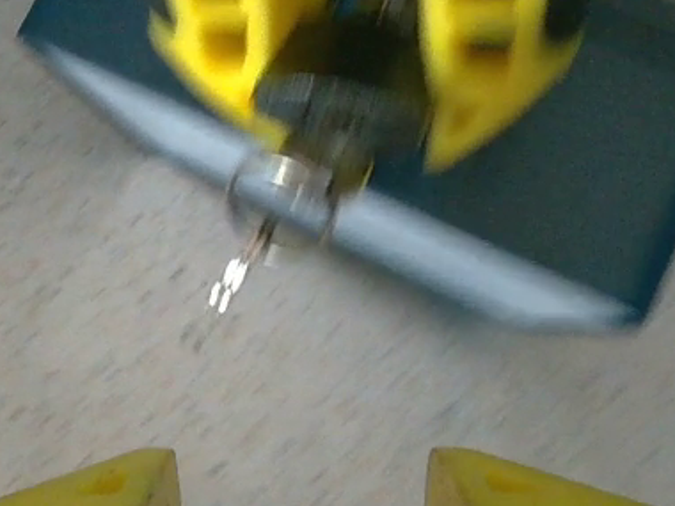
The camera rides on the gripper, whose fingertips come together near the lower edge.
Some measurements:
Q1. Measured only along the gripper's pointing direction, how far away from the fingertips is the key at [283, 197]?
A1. Roughly 4.5 cm

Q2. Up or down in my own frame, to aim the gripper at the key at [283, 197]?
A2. Up

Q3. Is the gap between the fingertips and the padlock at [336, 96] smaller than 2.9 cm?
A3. No

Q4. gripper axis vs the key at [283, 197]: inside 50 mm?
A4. Yes

